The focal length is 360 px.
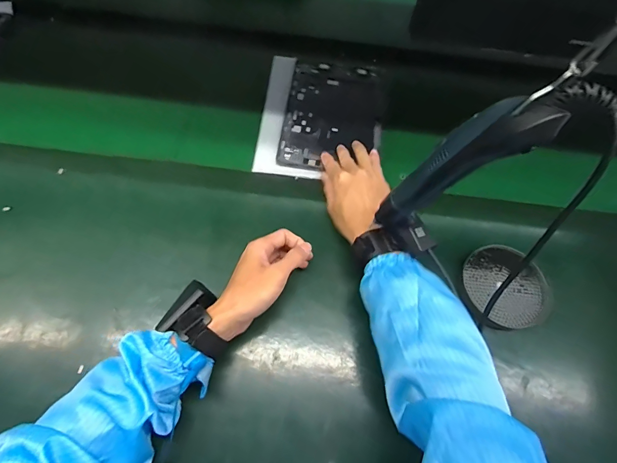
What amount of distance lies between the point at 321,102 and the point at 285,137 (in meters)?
0.109

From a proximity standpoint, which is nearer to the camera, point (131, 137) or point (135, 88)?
point (131, 137)

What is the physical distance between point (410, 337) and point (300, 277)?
18.4cm

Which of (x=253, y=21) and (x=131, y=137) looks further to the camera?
(x=253, y=21)

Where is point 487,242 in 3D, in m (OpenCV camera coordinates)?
(0.254, 0.015, 0.505)

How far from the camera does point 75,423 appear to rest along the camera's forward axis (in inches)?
12.40

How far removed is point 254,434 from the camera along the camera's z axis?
40.4cm

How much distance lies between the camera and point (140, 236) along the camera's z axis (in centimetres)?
49.0

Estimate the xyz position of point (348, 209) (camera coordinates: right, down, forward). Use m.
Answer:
(0.052, -0.029, 0.462)

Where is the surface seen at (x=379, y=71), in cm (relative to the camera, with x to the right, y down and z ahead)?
(13.4, -30.4, 67.2)

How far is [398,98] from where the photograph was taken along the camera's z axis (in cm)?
63.3

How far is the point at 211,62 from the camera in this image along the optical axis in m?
0.756

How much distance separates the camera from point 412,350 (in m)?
0.338

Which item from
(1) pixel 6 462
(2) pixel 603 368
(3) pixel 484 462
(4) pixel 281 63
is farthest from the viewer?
(4) pixel 281 63

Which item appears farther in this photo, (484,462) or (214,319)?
(214,319)

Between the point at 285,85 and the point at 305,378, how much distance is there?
490 mm

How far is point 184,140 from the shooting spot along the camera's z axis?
1.862ft

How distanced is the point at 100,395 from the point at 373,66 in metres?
0.666

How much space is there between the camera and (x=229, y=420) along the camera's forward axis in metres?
0.410

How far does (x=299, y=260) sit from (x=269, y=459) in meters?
0.223

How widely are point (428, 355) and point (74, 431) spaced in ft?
1.062

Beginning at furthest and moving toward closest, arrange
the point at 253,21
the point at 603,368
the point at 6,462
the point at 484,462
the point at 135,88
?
the point at 253,21, the point at 135,88, the point at 603,368, the point at 6,462, the point at 484,462

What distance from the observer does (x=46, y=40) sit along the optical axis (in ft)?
2.252
